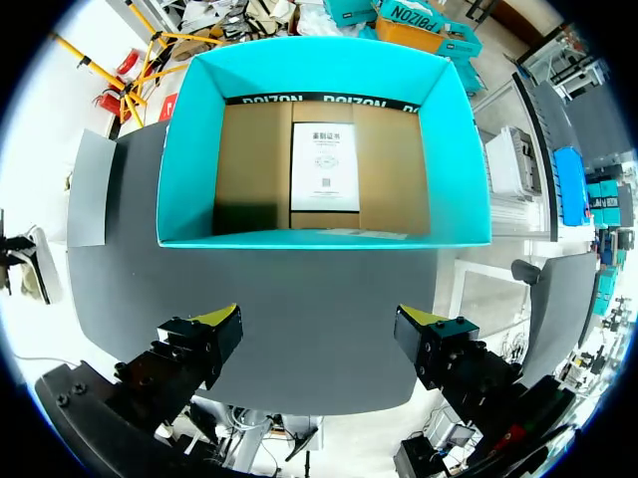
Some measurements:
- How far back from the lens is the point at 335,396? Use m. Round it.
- 0.36 m
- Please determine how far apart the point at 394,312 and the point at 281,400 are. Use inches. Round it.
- 12 in
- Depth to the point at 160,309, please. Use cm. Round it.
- 35 cm
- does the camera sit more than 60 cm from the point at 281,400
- No
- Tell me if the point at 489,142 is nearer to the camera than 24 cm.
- No
